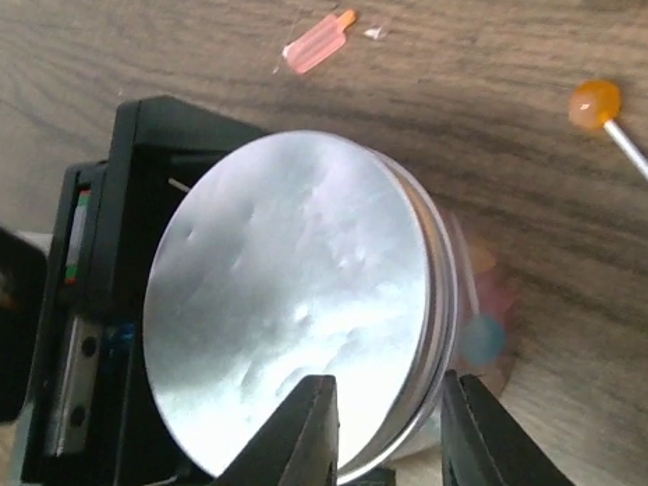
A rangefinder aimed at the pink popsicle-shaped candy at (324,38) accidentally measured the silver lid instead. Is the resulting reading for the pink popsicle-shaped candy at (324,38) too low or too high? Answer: Too low.
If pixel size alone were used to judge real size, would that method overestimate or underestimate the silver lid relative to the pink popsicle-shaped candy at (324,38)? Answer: Overestimate.
